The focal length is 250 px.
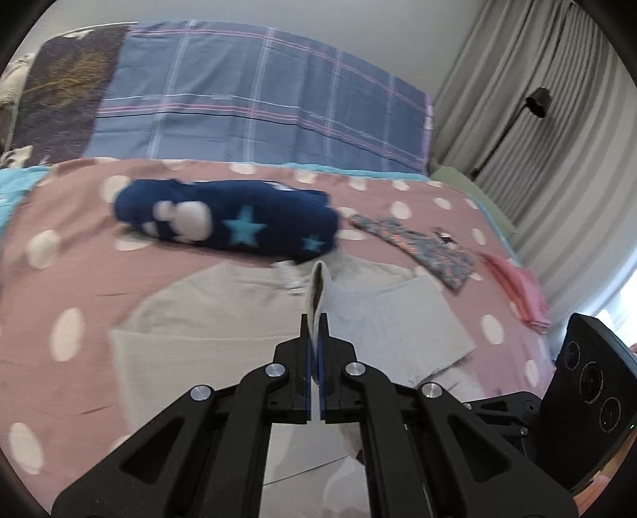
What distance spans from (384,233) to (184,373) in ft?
1.531

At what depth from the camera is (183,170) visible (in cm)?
51.5

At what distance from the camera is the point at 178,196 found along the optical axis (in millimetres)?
298

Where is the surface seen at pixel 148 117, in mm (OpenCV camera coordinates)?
(-517, -438, 534)

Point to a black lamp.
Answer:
[537, 101]

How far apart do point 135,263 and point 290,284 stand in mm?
219

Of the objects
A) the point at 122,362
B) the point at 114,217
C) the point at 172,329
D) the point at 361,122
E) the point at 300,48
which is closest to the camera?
the point at 122,362

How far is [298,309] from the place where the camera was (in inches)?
11.91

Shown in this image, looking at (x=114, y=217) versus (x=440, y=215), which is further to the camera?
(x=440, y=215)

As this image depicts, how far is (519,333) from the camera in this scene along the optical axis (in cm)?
42.1

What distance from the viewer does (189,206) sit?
0.295 metres

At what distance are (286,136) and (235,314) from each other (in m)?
0.693

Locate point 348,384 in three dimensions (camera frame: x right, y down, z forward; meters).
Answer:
(0.011, 0.041, 0.073)

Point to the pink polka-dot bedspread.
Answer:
[59, 247]

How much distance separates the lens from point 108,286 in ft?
0.745

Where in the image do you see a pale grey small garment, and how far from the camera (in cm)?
[223,318], 25.9 cm

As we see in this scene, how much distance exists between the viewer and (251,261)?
13.14 inches

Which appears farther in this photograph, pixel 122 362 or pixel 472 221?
pixel 472 221

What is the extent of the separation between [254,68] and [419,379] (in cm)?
96.4

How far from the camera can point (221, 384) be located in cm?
20.7
